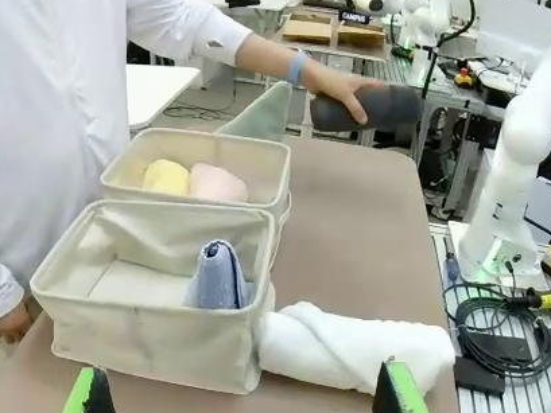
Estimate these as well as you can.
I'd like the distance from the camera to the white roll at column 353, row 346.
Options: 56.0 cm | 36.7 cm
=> 56.0 cm
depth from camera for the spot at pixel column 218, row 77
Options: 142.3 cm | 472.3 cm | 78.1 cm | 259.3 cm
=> 472.3 cm
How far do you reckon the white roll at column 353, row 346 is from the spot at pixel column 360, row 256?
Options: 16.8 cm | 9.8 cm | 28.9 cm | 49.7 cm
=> 28.9 cm
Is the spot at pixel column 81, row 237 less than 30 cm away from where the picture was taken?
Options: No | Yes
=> No
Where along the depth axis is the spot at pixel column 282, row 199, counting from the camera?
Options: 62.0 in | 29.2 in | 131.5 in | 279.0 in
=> 29.2 in
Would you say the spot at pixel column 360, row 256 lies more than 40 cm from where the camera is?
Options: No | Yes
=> Yes
